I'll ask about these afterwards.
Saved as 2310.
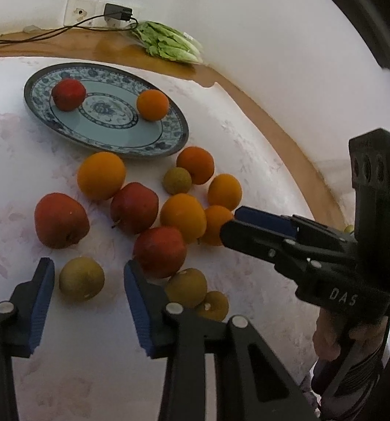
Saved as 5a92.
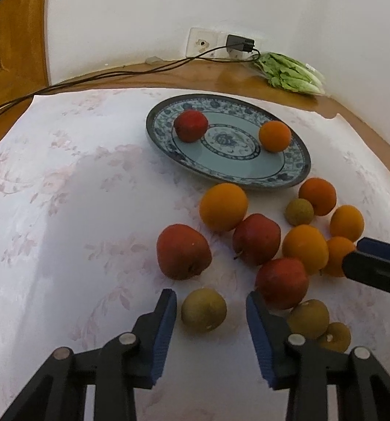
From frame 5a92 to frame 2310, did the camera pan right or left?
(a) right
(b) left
(a)
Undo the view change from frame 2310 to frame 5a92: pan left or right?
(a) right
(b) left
(a)
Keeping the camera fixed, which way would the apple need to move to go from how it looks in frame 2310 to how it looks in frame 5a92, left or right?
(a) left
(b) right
(b)
